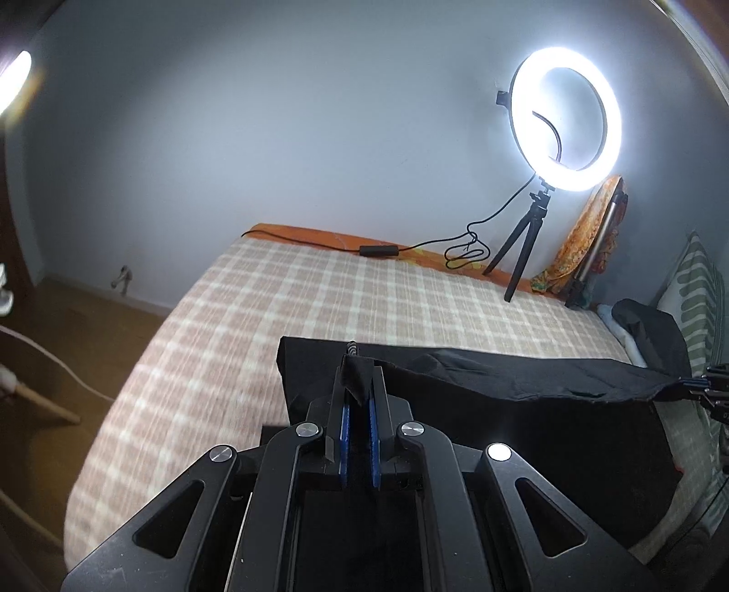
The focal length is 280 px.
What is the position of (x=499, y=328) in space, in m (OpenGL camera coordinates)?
(0.215, -0.042, -0.393)

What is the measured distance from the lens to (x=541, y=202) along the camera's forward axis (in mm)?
396

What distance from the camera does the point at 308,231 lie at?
536 millimetres

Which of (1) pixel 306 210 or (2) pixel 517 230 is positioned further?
(1) pixel 306 210

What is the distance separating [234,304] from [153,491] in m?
0.25

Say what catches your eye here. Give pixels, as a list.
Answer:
- black tripod (524,246)

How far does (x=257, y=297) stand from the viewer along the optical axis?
35.3 cm

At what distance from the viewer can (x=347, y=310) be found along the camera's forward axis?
365mm

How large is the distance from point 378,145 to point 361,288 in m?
0.26

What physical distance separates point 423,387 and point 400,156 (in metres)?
0.44

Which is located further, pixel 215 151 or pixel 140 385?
pixel 215 151

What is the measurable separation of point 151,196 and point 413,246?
24.56 inches

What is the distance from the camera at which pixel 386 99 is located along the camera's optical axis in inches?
15.20

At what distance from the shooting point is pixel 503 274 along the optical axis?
1.828 ft

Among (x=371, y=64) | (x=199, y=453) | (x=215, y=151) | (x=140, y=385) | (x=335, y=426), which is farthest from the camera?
(x=215, y=151)

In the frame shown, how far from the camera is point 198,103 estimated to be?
382 millimetres

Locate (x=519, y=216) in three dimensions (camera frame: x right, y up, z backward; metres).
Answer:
(0.315, 0.166, -0.469)

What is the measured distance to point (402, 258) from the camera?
0.50 meters
